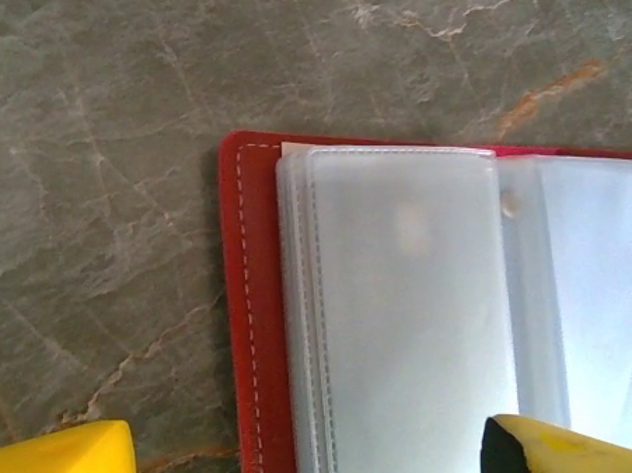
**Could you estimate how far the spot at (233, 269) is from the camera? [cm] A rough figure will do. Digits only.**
11

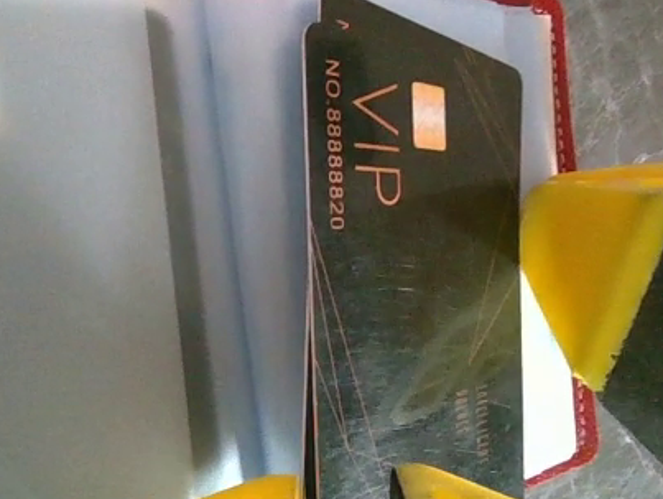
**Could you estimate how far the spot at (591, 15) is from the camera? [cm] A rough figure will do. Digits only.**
15

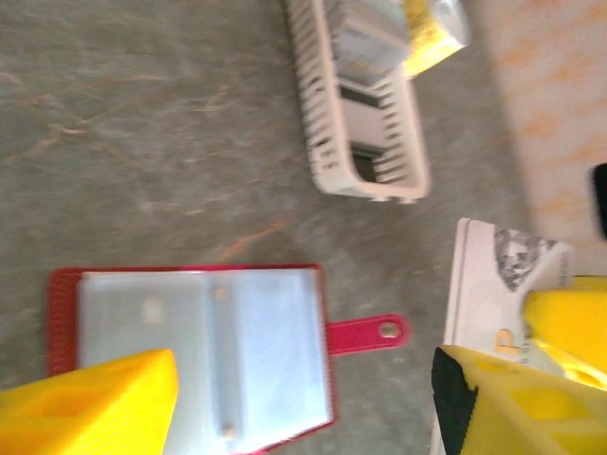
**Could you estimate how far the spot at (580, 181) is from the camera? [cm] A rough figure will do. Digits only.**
60

